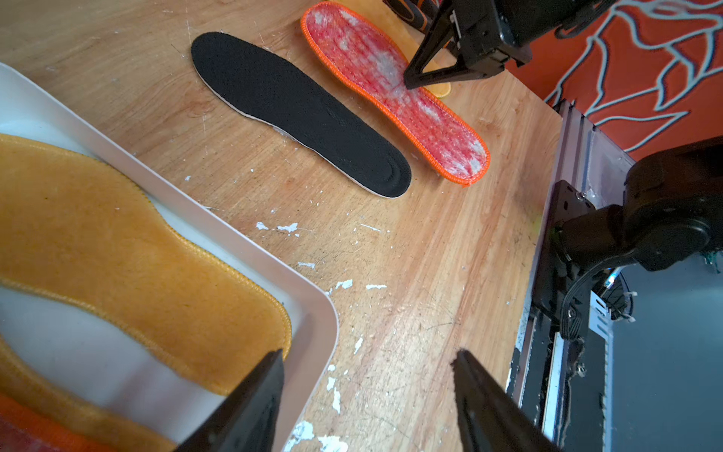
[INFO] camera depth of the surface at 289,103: 0.247 m
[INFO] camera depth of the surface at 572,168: 0.398 m
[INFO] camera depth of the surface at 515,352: 0.244 m
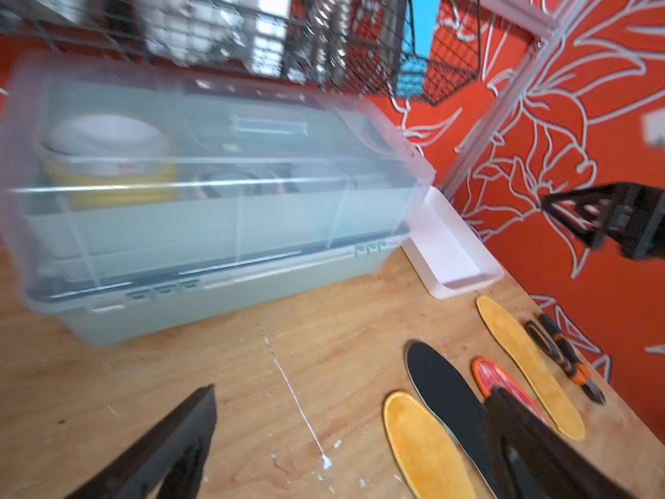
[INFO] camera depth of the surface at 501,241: 0.708 m
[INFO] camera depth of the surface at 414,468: 0.324 m
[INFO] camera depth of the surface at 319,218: 0.303 m
